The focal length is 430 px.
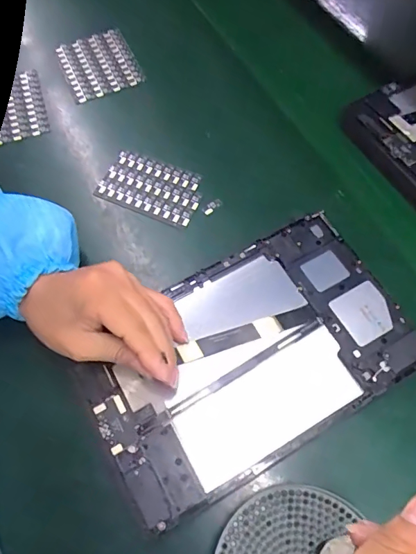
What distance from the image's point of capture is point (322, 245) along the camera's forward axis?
1.194ft

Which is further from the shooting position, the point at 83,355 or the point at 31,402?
the point at 31,402

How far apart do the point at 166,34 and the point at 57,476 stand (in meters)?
0.631

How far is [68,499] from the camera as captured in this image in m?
0.318

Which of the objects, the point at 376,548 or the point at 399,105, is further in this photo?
the point at 399,105

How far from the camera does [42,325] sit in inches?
11.81

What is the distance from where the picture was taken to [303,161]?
495 mm

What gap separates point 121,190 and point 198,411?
0.742ft

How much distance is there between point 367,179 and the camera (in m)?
0.441

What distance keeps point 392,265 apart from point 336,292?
0.270 ft

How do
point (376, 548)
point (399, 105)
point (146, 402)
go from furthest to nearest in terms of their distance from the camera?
1. point (399, 105)
2. point (146, 402)
3. point (376, 548)

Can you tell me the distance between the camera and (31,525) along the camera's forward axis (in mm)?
311

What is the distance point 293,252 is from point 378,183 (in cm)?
14.3

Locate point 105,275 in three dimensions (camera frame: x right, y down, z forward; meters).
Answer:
(-0.069, -0.001, 0.289)

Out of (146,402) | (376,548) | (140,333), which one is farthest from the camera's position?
(146,402)

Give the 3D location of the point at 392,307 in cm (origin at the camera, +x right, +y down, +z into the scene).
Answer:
(14.4, 2.3, 33.9)

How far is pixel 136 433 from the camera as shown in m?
0.305

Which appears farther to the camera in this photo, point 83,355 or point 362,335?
point 362,335

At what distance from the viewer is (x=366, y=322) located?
1.102ft

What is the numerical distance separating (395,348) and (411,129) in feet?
0.771

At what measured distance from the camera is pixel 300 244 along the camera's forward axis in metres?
0.365

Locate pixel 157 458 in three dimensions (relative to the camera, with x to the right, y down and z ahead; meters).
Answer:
(-0.035, 0.125, 0.299)

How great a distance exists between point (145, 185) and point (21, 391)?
0.712ft
